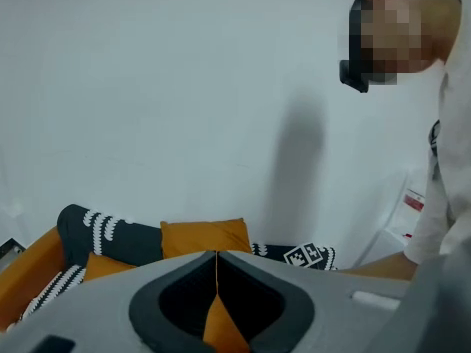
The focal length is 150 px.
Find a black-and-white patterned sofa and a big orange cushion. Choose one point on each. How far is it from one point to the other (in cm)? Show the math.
Black-and-white patterned sofa: pixel (112, 235), depth ~ 60.1 cm
Big orange cushion: pixel (204, 237), depth ~ 55.4 cm
Gap across the image ~ 44.4 cm
Depth gap = 60.1 - 55.4 = 4.7 cm
Straight-line distance = sqrt(gap across the image**2 + depth gap**2) = sqrt(44.4**2 + 4.7**2) = 44.6 cm
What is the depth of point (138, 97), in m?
0.494
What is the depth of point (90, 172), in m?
0.576
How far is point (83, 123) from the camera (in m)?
0.506
